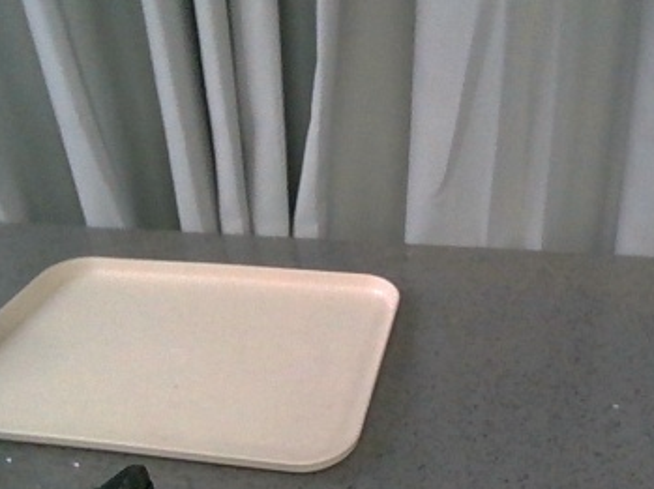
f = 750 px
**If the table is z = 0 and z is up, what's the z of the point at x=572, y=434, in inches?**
Measured up from the table, the point at x=572, y=434 is at 0.0 inches.

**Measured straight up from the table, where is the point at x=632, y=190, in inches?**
Relative to the table, the height of the point at x=632, y=190 is 2.5 inches.

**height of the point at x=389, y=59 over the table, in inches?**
Relative to the table, the height of the point at x=389, y=59 is 6.4 inches.

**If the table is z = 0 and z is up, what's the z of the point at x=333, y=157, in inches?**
The point at x=333, y=157 is 3.0 inches above the table.

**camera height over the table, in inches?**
The lens's height over the table is 12.3 inches.

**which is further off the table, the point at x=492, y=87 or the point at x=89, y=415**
The one that's higher is the point at x=492, y=87.

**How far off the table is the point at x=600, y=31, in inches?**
Measured up from the table, the point at x=600, y=31 is at 7.5 inches.

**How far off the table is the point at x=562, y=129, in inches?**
Relative to the table, the height of the point at x=562, y=129 is 4.5 inches.

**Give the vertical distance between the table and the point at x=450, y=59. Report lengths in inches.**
Relative to the table, the height of the point at x=450, y=59 is 6.9 inches.

